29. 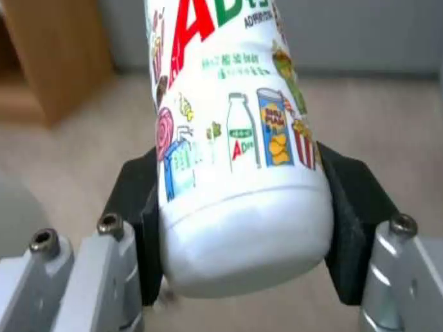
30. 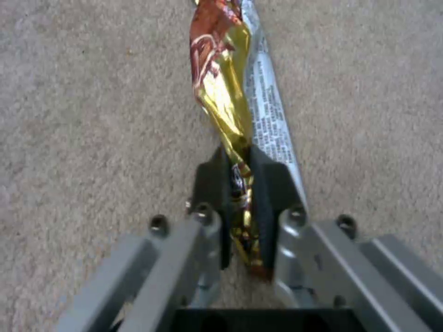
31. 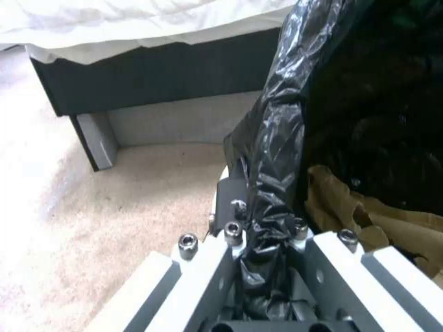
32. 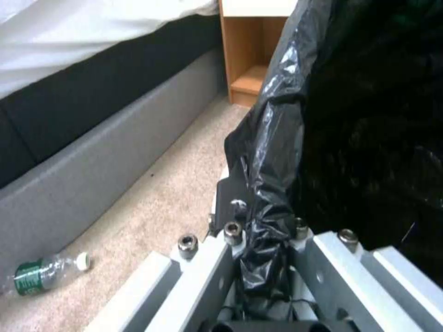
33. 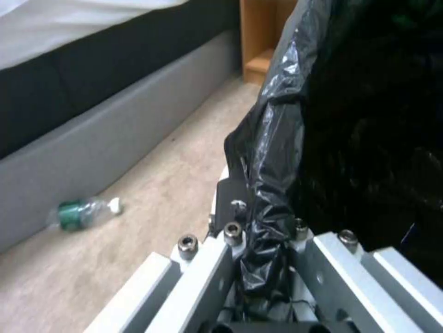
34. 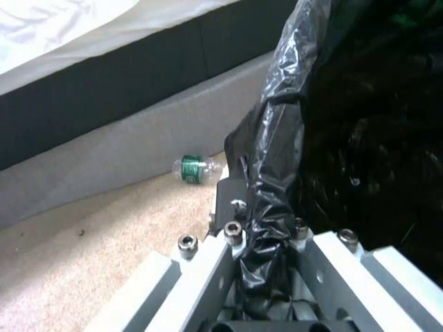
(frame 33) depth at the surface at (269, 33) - 103.6cm
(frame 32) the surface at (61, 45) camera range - 47.2cm
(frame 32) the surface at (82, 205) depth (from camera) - 59.8cm
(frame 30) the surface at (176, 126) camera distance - 15.7cm
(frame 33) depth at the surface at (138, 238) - 54.2cm
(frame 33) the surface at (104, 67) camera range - 57.9cm
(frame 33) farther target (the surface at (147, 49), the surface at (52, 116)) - the surface at (147, 49)
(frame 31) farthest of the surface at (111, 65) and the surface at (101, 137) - the surface at (101, 137)
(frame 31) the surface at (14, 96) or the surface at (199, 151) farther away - the surface at (14, 96)
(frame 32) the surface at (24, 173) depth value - 50.0cm
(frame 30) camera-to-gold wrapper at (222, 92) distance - 12.3cm
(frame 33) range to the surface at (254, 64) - 96.0cm
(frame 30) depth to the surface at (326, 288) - 6.9cm
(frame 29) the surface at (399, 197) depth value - 42.7cm
